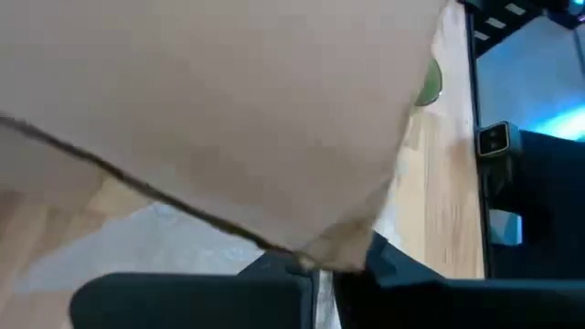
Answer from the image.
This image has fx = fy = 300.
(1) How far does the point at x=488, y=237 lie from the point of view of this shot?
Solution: 399 millimeters
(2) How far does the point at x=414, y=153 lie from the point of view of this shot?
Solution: 394 millimeters
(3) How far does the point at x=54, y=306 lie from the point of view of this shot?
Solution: 232 millimeters
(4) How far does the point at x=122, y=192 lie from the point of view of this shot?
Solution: 272 millimeters
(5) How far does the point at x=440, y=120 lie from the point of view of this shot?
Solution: 427 millimeters
